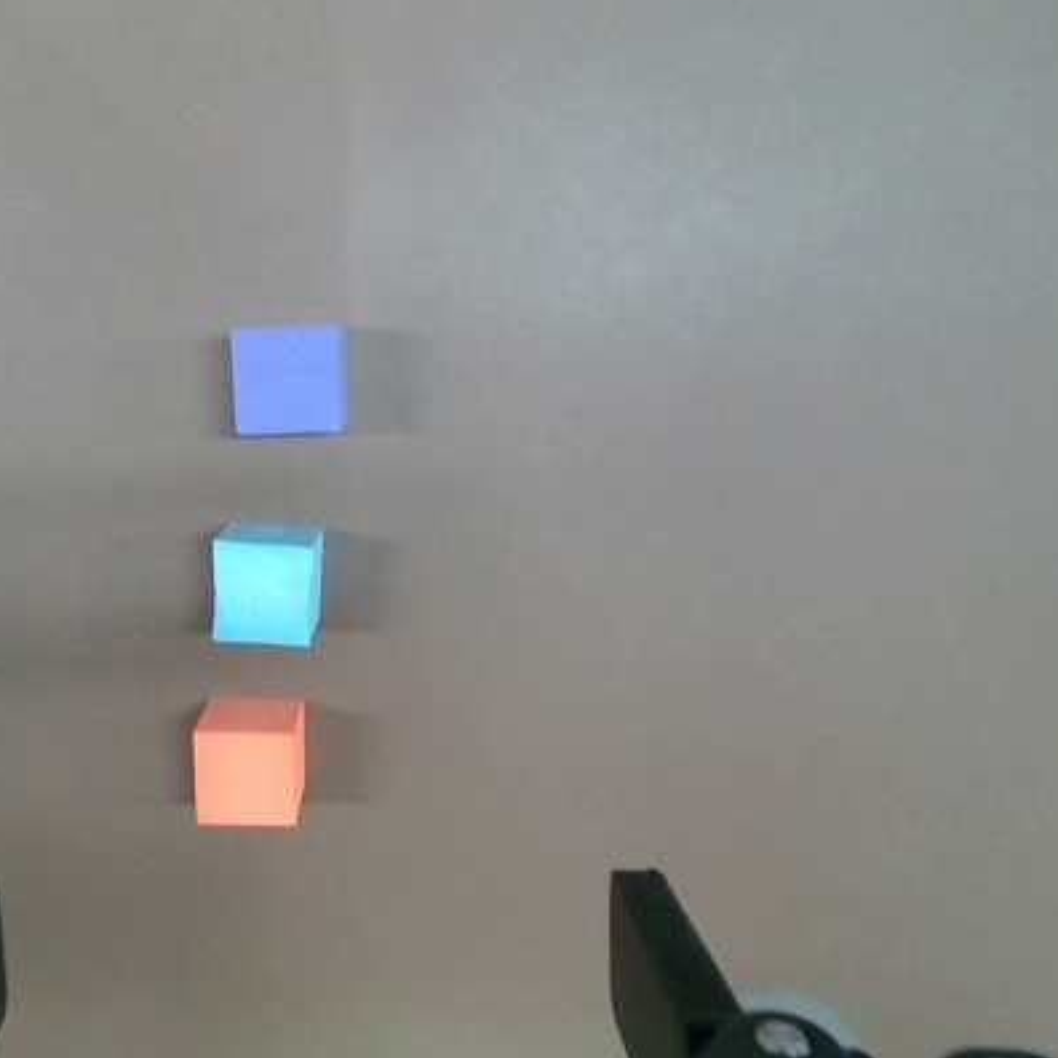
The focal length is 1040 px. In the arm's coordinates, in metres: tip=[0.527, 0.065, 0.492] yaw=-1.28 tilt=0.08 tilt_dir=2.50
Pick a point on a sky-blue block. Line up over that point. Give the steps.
Sky-blue block: at (265, 562)
Where the gripper would land: (403, 479)
Gap right in the image ≈ -0.079 m
Gap up in the image ≈ -0.041 m
Image right, in the arm's axes = (cos(yaw), sin(yaw)) = (cos(-1.28), sin(-1.28)) = (0.287, -0.958)
Image up, in the arm's axes = (-sin(yaw), cos(yaw)) = (0.958, 0.287)
Move = gap right * image right + gap up * image up = -0.079 * (0.287, -0.958) + (-0.041) * (0.958, 0.287) = (-0.062, 0.064) m
Target = tip + move = (0.527, 0.065) + (-0.062, 0.064) = (0.465, 0.129) m
Length of the move = sqrt((-0.062)^2 + 0.064^2) = 0.089 m
Lined up before the move (within 0.02 m)? 0.089 >= 0.02, so no
